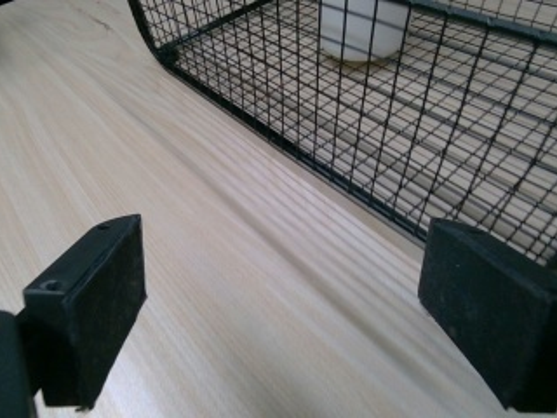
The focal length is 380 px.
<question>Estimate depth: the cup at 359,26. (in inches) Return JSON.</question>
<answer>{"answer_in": 10.1}</answer>
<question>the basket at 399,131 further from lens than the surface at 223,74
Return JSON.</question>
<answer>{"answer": false}</answer>
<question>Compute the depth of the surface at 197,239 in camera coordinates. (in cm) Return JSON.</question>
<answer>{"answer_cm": 19.9}</answer>
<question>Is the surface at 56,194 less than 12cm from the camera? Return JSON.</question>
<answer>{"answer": false}</answer>
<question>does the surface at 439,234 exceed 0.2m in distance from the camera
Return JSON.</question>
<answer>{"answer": false}</answer>
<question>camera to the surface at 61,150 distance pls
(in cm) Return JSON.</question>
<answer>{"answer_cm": 25.5}</answer>
